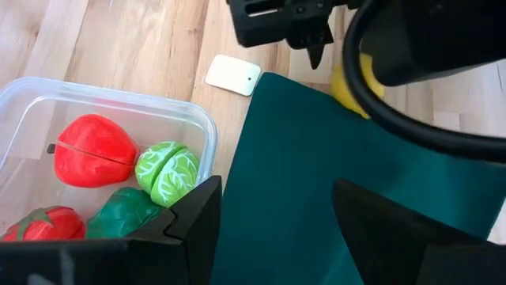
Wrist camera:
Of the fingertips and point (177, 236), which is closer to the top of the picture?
the fingertips
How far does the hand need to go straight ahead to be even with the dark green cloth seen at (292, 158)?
118 millimetres
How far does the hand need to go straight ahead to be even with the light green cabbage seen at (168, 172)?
77 millimetres
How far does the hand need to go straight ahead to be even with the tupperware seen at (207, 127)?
72 millimetres
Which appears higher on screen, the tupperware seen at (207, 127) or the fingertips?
the tupperware seen at (207, 127)
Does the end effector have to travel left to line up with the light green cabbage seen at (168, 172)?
yep
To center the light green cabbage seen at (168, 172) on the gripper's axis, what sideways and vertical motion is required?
72 millimetres left; 30 millimetres down
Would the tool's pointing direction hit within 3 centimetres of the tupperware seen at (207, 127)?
nope
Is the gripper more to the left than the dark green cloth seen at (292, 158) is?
yep
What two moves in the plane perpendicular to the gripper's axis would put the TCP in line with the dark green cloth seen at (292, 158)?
27 millimetres right; 37 millimetres down
